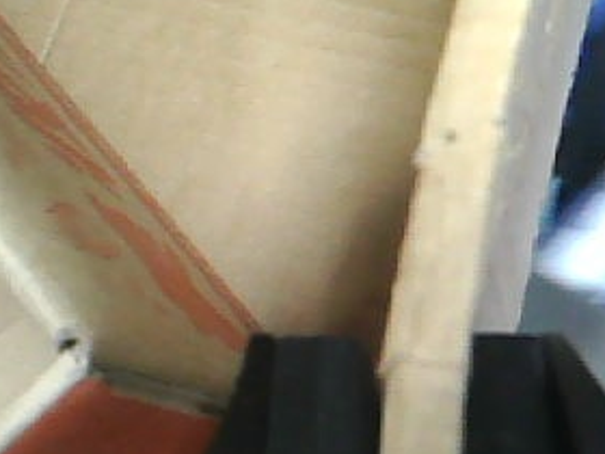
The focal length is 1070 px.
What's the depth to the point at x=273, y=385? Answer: That's 10.2 cm.
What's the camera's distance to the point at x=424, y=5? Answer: I'd say 29.4 cm.
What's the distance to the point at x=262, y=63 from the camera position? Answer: About 29.7 cm from the camera.
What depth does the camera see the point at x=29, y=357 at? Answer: About 30.0 cm from the camera.
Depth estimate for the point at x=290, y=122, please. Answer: The camera is 28.9 cm from the point at x=290, y=122.
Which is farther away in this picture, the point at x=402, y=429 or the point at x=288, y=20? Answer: I think the point at x=288, y=20.
